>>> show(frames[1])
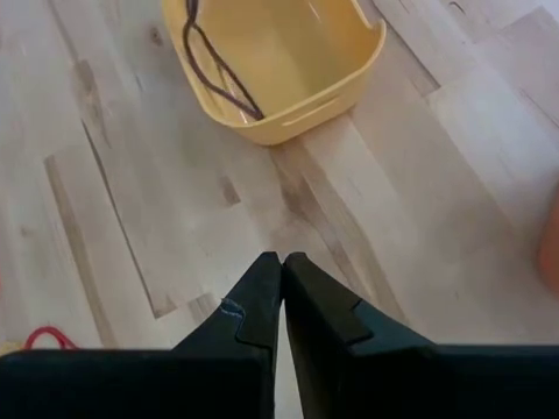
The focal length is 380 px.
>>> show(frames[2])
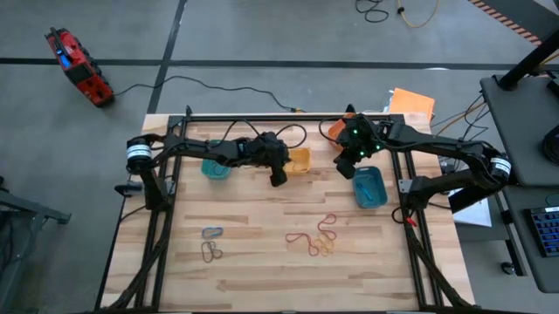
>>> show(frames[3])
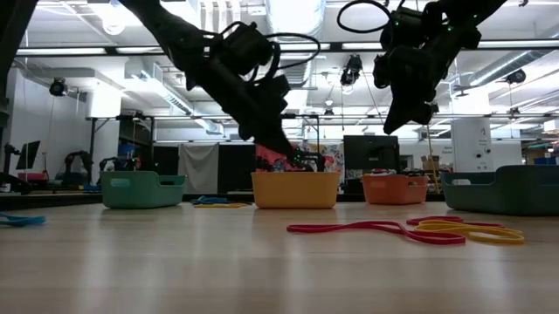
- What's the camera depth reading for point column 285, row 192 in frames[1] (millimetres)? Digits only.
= 248
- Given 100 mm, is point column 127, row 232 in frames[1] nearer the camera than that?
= Nope.
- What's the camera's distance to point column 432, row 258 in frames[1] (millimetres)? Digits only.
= 224
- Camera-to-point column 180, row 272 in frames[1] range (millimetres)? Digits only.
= 251
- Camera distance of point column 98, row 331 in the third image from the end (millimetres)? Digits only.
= 254
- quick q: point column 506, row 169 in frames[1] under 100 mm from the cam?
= Nope.
